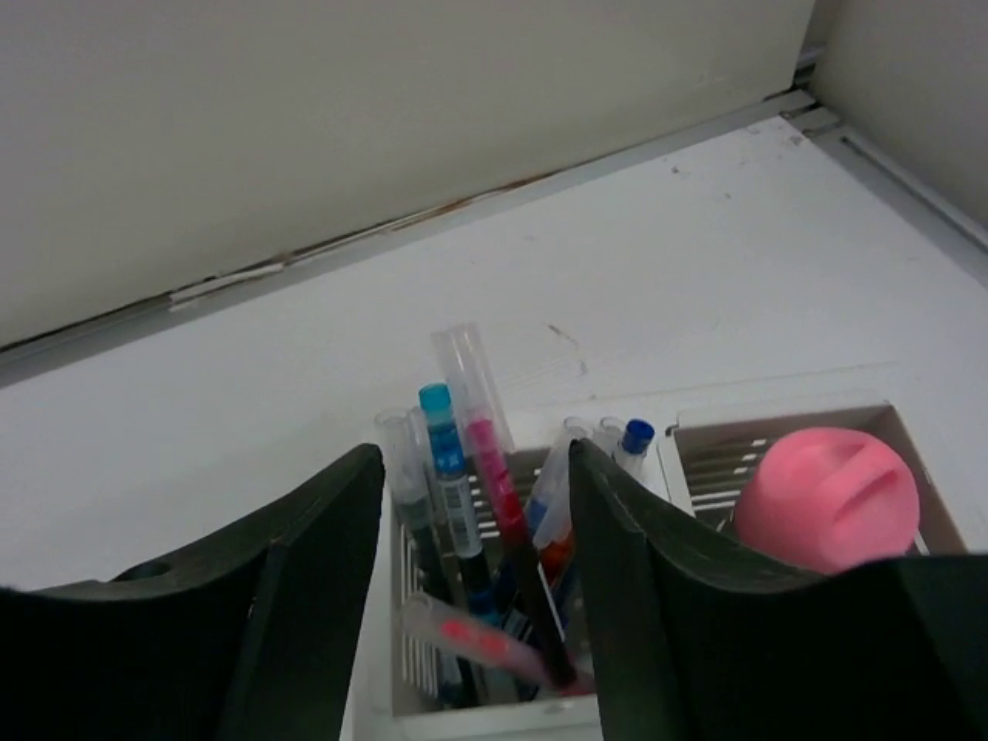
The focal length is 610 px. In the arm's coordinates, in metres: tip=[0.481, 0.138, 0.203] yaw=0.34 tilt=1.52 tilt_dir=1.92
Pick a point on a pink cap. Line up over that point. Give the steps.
Pink cap: at (828, 505)
Where the gripper would land: (494, 526)
Error right in the image ~ 0.090 m
Error up in the image ~ -0.006 m (measured parallel to the ground, though from here the point appears above the landing spot)
Image right, in the arm's axes = (cos(yaw), sin(yaw)) = (cos(0.34), sin(0.34)) = (0.943, 0.333)
Image up, in the arm's axes = (-sin(yaw), cos(yaw)) = (-0.333, 0.943)
Move = error right * image right + error up * image up = 0.090 * (0.943, 0.333) + (-0.006) * (-0.333, 0.943) = (0.087, 0.024) m
Goal = tip + move = (0.481, 0.138) + (0.087, 0.024) = (0.568, 0.162) m
Length of the move = sqrt(0.087**2 + 0.024**2) = 0.090 m
Already lined up (within 0.02 m)? 0.090 >= 0.02, so no
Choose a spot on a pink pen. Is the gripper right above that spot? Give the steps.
Pink pen: at (485, 423)
Where the gripper would land: (494, 526)
Error right in the image ~ -0.001 m
Error up in the image ~ 0.029 m
Image right, in the arm's axes = (cos(yaw), sin(yaw)) = (cos(0.34), sin(0.34)) = (0.943, 0.333)
Image up, in the arm's axes = (-sin(yaw), cos(yaw)) = (-0.333, 0.943)
Move = error right * image right + error up * image up = -0.001 * (0.943, 0.333) + 0.029 * (-0.333, 0.943) = (-0.011, 0.027) m
Goal = tip + move = (0.481, 0.138) + (-0.011, 0.027) = (0.470, 0.165) m
Length of the move = sqrt((-0.011)**2 + 0.027**2) = 0.029 m
Lined up (within 0.02 m)? 0.029 >= 0.02, so no
